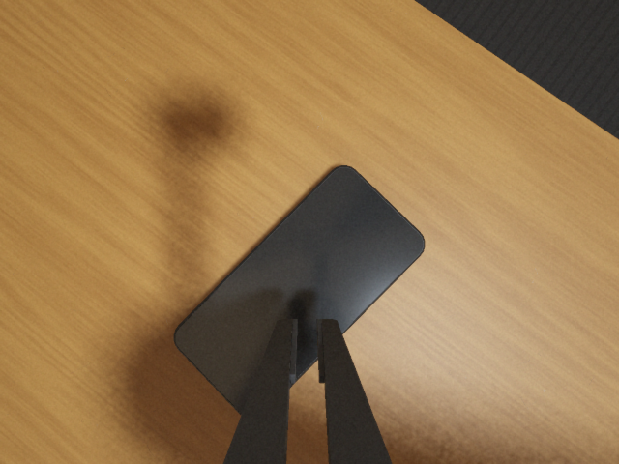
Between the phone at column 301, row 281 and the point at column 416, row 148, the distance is 11.5 centimetres.
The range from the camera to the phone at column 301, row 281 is 19.4 centimetres.
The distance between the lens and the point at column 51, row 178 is 21.1 centimetres.
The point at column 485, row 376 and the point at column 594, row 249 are 10.7 centimetres apart.
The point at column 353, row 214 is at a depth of 19.4 centimetres.
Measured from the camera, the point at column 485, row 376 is 19.5 centimetres away.
